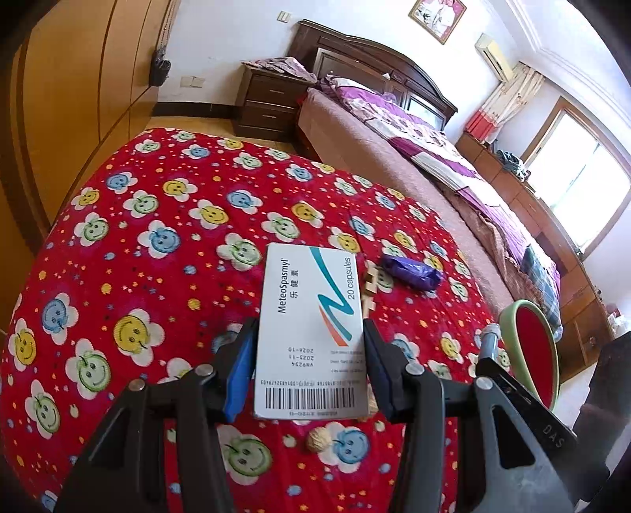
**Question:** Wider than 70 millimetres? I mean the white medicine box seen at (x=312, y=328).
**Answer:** No.

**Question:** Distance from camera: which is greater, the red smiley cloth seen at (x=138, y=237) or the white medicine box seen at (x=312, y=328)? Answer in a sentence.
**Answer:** From the camera's viewpoint, the farther of the red smiley cloth seen at (x=138, y=237) and the white medicine box seen at (x=312, y=328) is the red smiley cloth.

